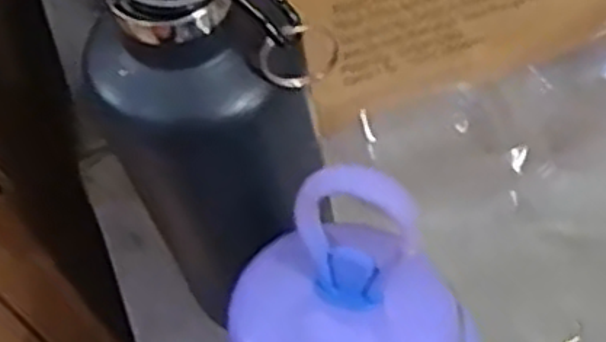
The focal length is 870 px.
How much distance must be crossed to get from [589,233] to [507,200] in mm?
42

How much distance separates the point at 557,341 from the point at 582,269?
0.039 meters

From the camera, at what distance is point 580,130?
0.431 metres

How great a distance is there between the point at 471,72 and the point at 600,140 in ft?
0.245

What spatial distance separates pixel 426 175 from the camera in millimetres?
439

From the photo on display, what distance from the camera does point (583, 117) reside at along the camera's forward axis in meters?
0.434

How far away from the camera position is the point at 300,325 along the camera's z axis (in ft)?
0.730

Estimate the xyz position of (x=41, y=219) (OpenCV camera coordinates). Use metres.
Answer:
(-0.145, 0.027, 0.511)

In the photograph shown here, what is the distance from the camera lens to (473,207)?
41.7 centimetres

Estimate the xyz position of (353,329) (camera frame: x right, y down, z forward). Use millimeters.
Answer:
(13, 40, 219)

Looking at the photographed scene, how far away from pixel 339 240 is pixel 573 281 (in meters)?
0.221

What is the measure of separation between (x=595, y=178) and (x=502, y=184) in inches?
1.87

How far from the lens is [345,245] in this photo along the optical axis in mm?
214

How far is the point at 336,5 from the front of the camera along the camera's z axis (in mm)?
386

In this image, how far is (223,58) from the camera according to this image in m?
0.267

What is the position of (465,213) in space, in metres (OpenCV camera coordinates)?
(0.079, 0.020, 0.416)

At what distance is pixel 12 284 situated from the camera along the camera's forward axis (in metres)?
0.548
